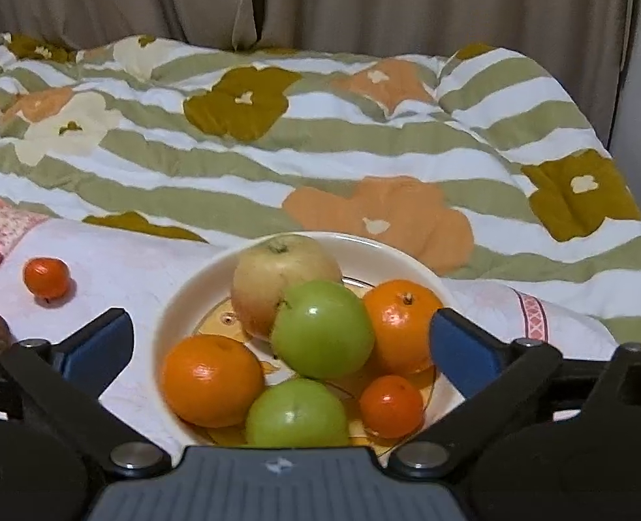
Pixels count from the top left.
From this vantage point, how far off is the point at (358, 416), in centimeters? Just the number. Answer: 27.4
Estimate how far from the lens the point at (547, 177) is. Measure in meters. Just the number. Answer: 0.782
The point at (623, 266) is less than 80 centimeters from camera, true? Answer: yes
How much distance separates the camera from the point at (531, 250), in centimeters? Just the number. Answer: 64.4
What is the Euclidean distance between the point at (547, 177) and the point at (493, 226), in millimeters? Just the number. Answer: 206
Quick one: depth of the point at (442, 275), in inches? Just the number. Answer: 25.0
